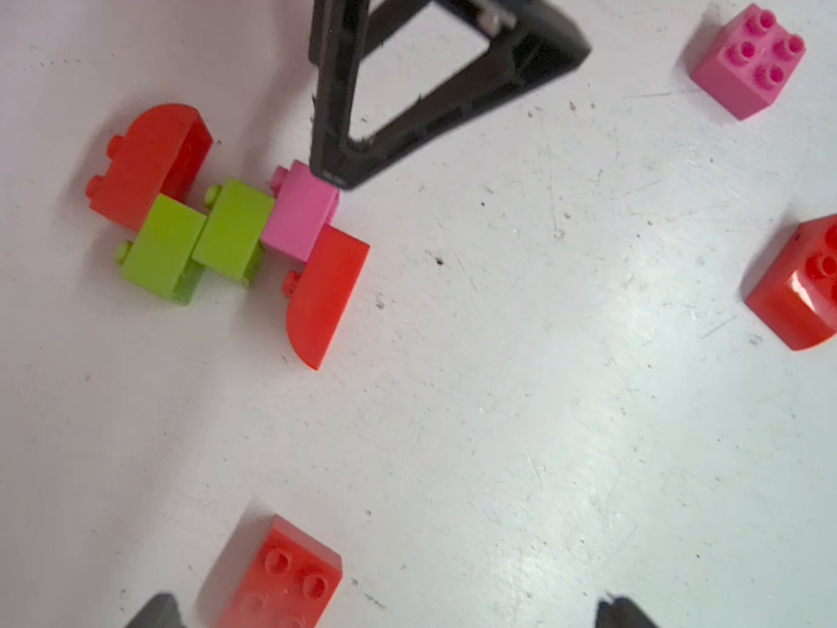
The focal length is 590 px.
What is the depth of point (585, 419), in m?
0.253
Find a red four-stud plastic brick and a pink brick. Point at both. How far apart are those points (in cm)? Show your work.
Red four-stud plastic brick: pixel (810, 293), depth ≈ 25.0 cm
Pink brick: pixel (745, 71), depth ≈ 25.6 cm
Gap in the image plane ≈ 9.4 cm
Depth gap = 25.6 − 25.0 = 0.6 cm
Total distance = √(gap in the image plane² + depth gap²) = √(9.4² + 0.6²) = 9.4 cm
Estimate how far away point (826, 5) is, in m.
0.284
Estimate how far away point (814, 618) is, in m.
0.257
